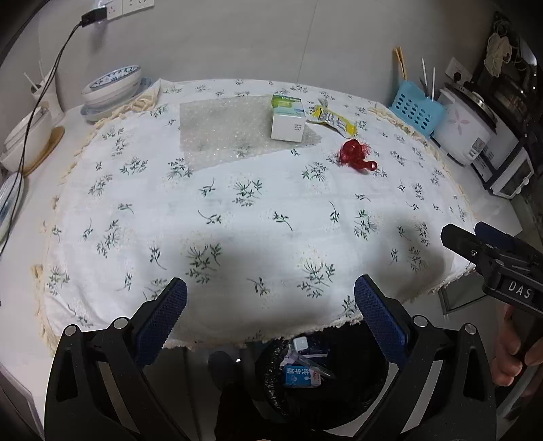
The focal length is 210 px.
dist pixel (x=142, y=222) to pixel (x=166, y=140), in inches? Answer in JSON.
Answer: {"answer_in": 6.0}
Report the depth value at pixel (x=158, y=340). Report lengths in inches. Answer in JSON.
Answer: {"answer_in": 2.8}
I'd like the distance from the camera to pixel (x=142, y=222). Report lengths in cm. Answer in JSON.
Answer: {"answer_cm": 20.8}
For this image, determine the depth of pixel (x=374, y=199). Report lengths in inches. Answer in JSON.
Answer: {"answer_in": 11.0}
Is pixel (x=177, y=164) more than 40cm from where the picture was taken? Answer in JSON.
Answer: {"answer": false}
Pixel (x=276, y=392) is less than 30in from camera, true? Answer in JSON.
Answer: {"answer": true}
